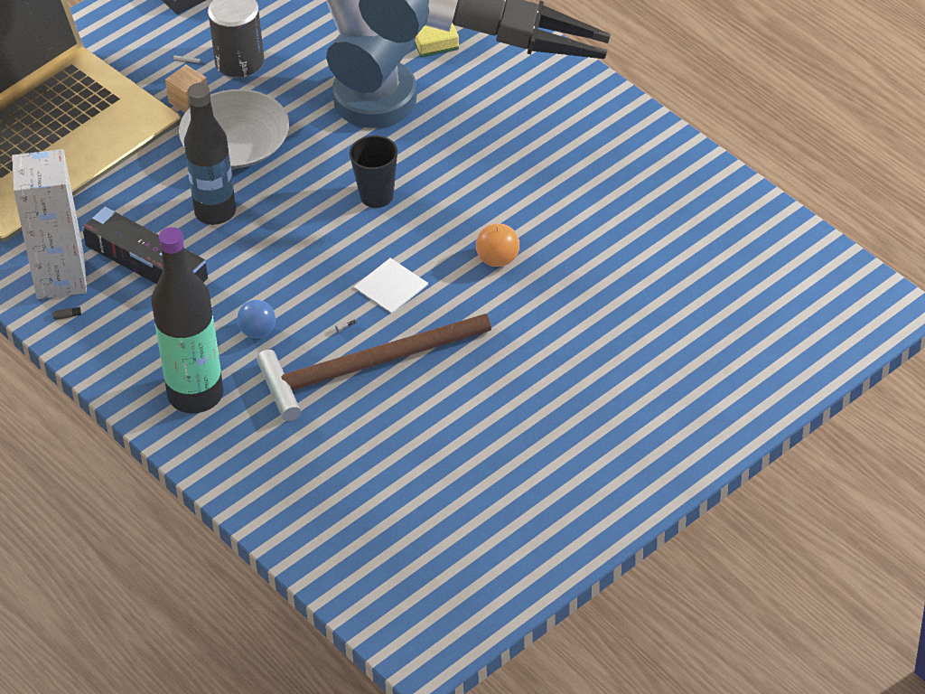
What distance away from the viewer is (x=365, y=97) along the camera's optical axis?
406.6cm

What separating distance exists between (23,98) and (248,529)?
0.890m

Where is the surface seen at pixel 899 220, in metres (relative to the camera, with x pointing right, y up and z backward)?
(0.764, 0.220, -4.889)

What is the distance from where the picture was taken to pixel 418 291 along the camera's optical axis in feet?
12.654

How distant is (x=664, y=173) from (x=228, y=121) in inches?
25.29

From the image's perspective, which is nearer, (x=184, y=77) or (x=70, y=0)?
(x=184, y=77)

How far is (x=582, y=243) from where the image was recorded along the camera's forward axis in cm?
391.0

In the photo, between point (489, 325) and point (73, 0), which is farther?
point (73, 0)

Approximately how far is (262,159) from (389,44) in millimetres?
245

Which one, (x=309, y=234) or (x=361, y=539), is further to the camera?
(x=309, y=234)

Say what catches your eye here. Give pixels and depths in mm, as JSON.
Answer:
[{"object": "ball", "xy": [256, 319], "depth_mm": 3773}, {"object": "hammer", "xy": [358, 361], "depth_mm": 3747}]

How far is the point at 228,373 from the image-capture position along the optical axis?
3770mm

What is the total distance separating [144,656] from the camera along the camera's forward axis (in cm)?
431.8

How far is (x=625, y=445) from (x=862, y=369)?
345mm

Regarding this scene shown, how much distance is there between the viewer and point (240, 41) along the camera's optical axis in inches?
161.52

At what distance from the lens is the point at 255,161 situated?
13.091ft

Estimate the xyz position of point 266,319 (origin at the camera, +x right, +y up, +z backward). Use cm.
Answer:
(-26.5, 3.7, -377.7)

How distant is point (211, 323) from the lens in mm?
3635
